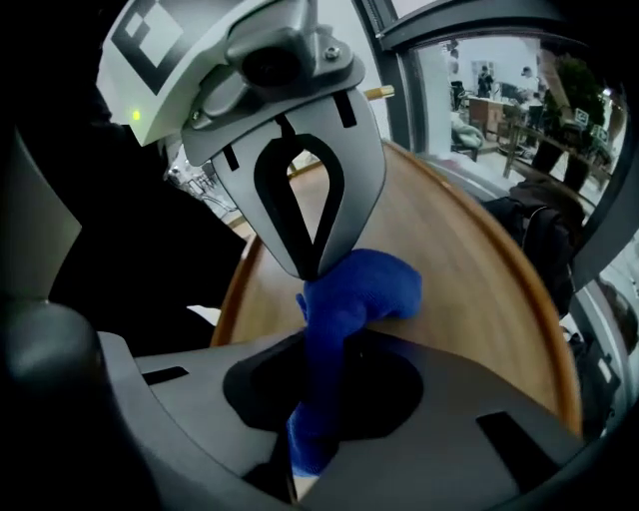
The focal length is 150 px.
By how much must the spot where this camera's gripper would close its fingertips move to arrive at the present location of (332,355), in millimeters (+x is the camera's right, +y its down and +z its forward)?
(11, 7, -28)

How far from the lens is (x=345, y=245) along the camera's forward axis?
3.46 inches

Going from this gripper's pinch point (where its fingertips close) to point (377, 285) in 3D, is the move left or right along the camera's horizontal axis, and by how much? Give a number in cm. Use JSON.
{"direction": "right", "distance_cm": 4.1}

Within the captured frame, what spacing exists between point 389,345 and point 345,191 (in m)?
0.089

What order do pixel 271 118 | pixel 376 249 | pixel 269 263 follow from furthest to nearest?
pixel 269 263
pixel 376 249
pixel 271 118

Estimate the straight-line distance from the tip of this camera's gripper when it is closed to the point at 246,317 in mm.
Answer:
94

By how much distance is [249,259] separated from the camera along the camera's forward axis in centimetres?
20.3

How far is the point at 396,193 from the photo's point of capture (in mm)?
185

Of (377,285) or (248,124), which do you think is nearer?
(248,124)

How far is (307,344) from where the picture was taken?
3.43 inches

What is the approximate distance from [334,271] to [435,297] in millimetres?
78

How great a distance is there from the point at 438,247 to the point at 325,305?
11.1cm

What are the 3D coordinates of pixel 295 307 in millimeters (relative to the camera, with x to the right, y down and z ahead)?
(-29, 51, 139)

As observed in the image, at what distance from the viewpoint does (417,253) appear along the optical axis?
12.3cm

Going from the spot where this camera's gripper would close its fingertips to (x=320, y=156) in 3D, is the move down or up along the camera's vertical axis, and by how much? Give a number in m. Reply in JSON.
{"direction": "up", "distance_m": 0.101}

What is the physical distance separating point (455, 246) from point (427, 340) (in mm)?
85

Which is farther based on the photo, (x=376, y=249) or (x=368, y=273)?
(x=376, y=249)

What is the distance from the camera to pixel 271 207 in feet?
0.265

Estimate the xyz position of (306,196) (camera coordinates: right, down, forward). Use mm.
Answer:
(-39, -117, 289)

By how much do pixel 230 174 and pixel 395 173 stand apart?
24.0cm

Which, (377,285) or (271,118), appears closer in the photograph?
(271,118)

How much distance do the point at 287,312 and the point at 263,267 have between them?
0.269ft

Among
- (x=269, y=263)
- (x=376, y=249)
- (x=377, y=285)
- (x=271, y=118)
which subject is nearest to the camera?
(x=271, y=118)

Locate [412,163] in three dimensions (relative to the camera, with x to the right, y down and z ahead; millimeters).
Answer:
(147, -155, 211)

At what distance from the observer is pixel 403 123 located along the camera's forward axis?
59.4cm

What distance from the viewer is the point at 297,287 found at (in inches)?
6.01

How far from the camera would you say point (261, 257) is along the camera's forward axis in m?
0.208
